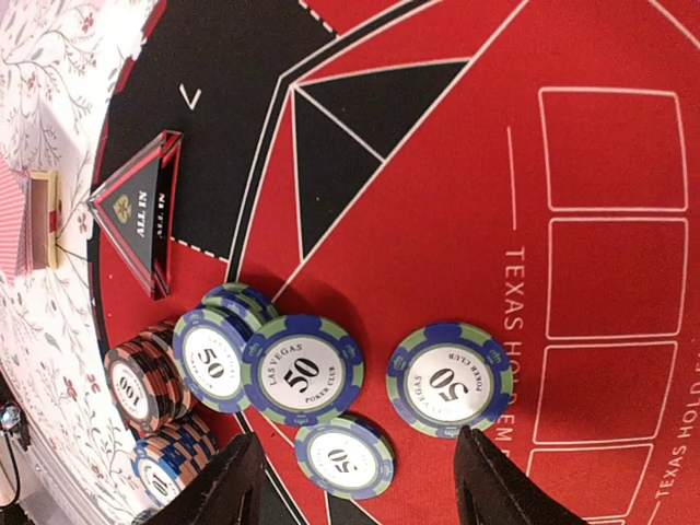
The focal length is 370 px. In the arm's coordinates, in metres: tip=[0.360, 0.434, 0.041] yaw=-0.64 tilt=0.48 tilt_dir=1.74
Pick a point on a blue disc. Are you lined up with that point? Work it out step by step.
Blue disc: at (302, 372)
Where the gripper would land: (384, 407)
Offset right in the picture: about -0.024 m
Offset up in the picture: about 0.015 m
Picture right, in the arm's axes = (cos(yaw), sin(yaw)) = (cos(-0.64), sin(-0.64)) = (0.802, -0.597)
Picture up, in the arm's axes = (-sin(yaw), cos(yaw)) = (0.597, 0.802)
Move = offset right * picture right + offset up * picture up = -0.024 * (0.802, -0.597) + 0.015 * (0.597, 0.802) = (-0.010, 0.026) m
New position = tip + move = (0.360, 0.434) + (-0.010, 0.026) = (0.350, 0.460) m
Distance to move = sqrt((-0.010)^2 + 0.026^2) = 0.028 m
Lined up (within 0.02 m)? 0.028 >= 0.02, so no
